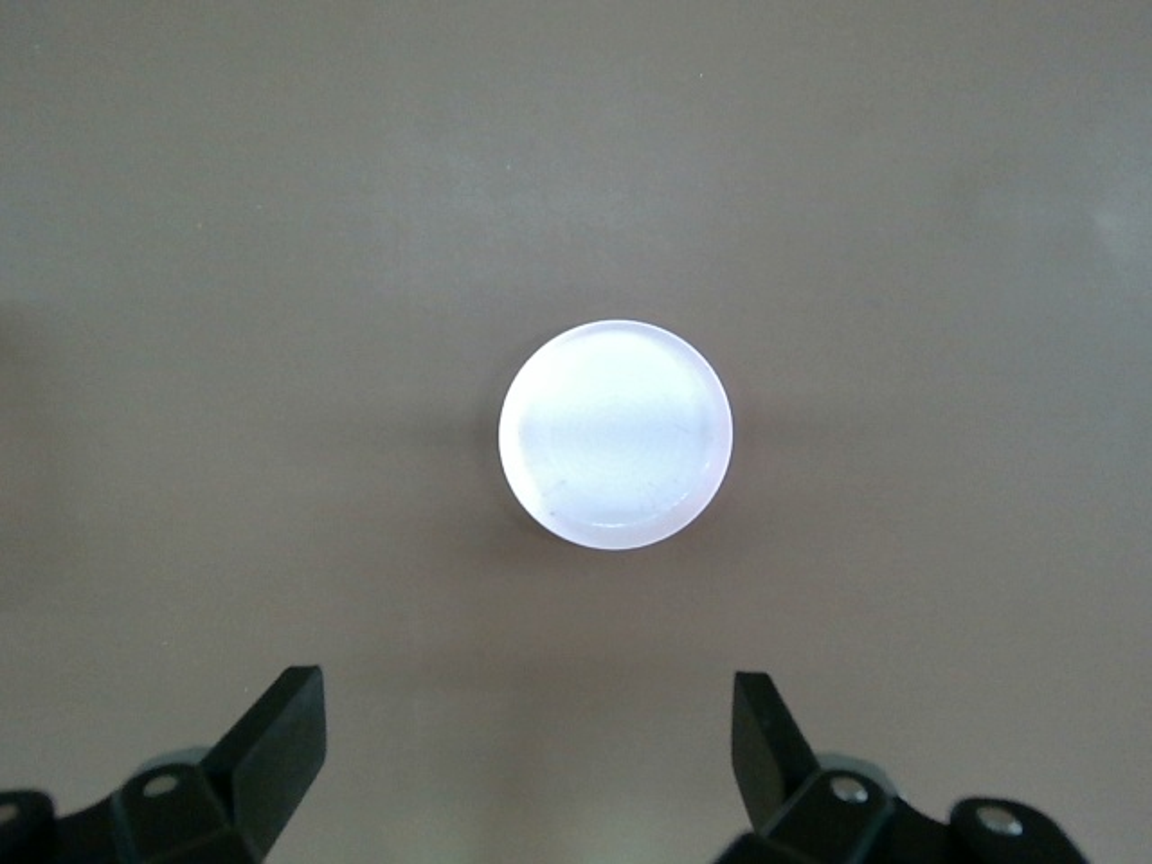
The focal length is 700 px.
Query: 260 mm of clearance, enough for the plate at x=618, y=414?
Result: Yes.
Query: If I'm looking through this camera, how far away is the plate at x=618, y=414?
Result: 0.565 m.
